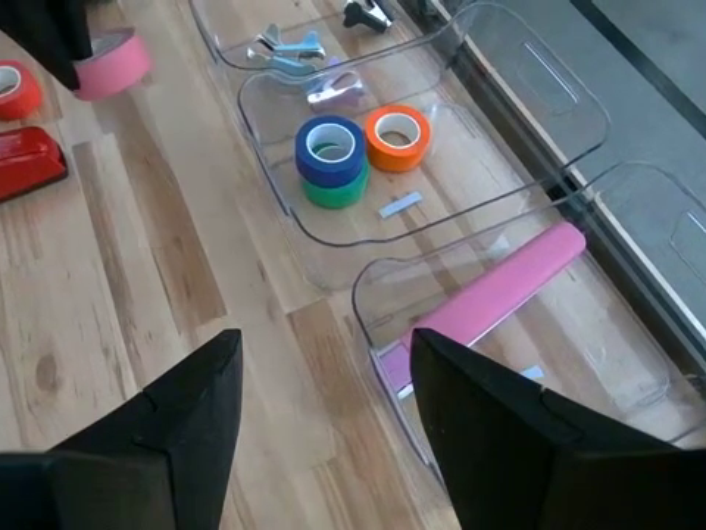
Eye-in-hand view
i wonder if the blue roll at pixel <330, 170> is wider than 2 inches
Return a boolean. True
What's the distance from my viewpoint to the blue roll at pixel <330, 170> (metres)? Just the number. 0.407
